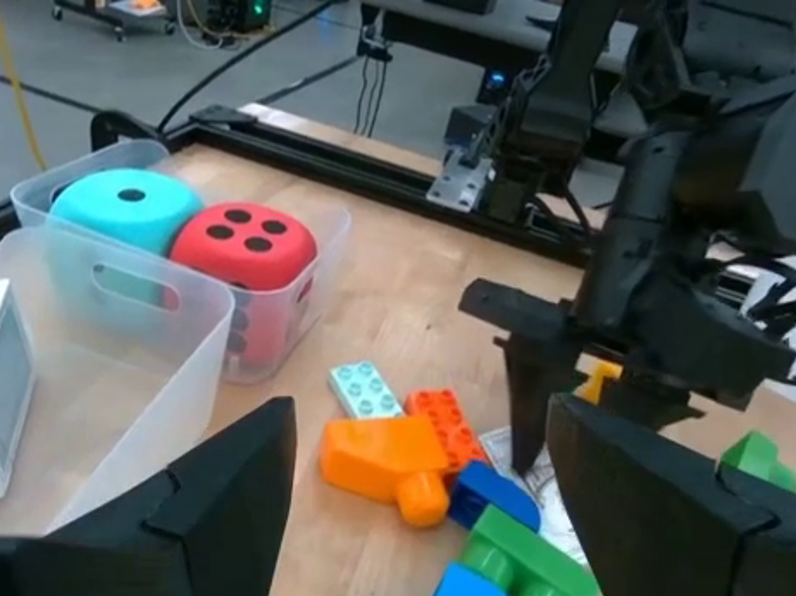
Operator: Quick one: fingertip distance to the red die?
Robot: approx. 254mm
